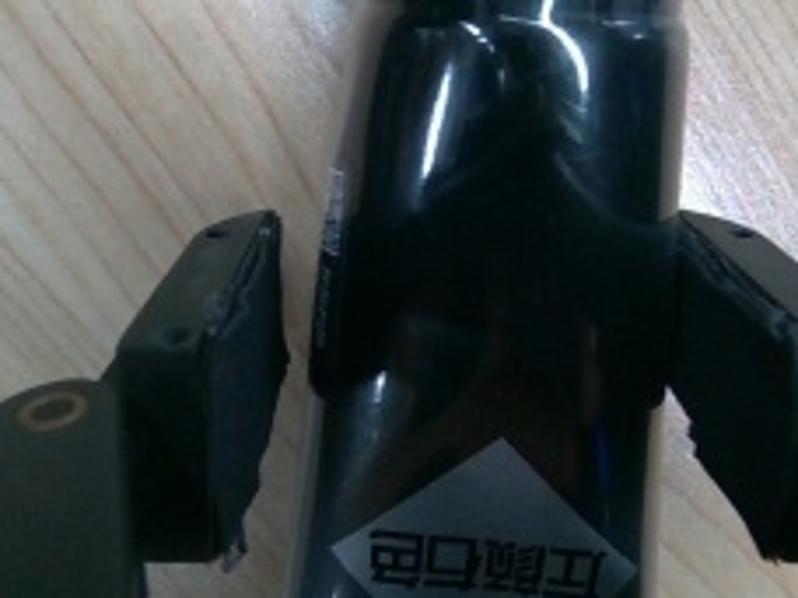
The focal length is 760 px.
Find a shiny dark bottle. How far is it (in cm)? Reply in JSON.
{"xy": [474, 522], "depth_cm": 8.3}
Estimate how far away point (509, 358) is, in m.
0.074
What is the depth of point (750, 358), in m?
0.072
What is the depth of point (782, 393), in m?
0.068
